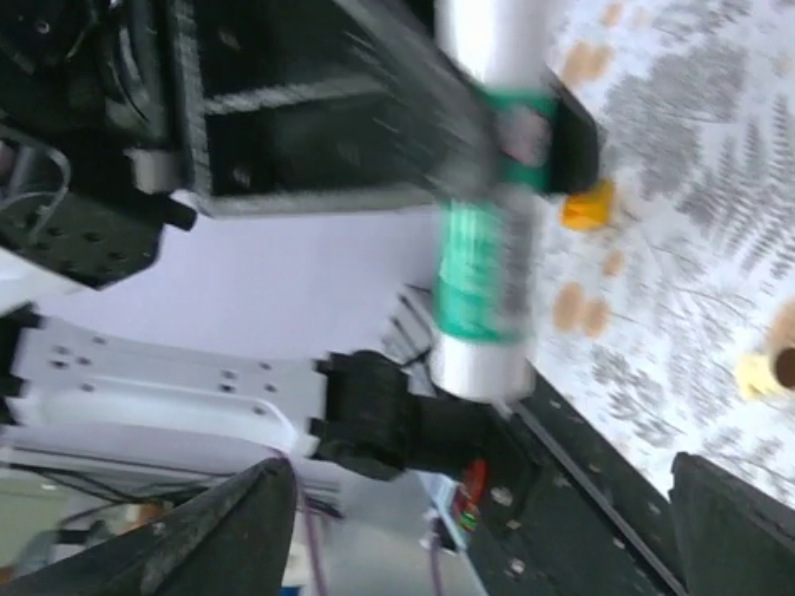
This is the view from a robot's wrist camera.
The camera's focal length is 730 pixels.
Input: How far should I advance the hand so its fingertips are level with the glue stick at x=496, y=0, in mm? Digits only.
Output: 43
